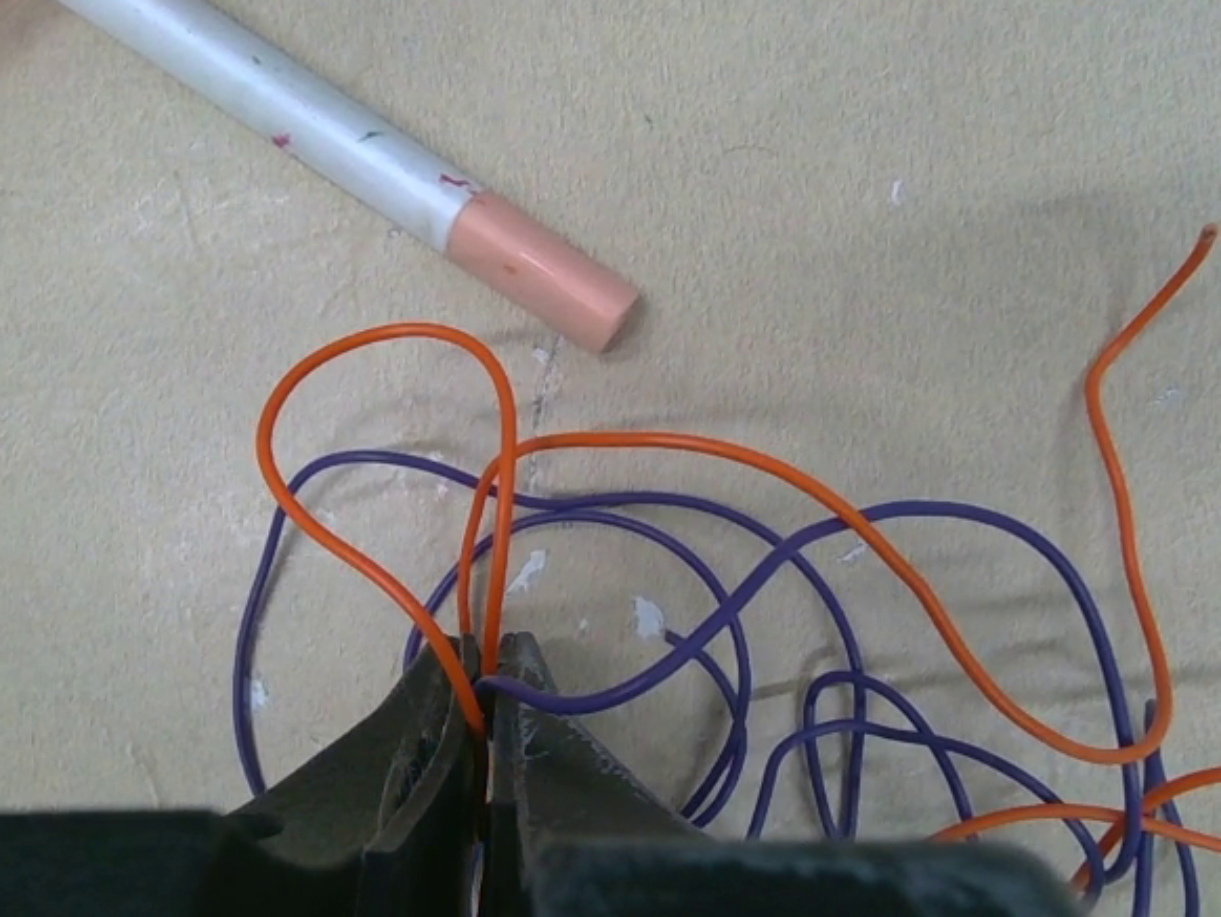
Looking at the picture, what's the actual width of the pink cap in cm?
Answer:
1.2 cm
What length does the pink cap have in cm?
Answer:
3.1 cm
What's the camera depth reading for the white tube at pixel (347, 158) in cm?
Answer:
14.6 cm
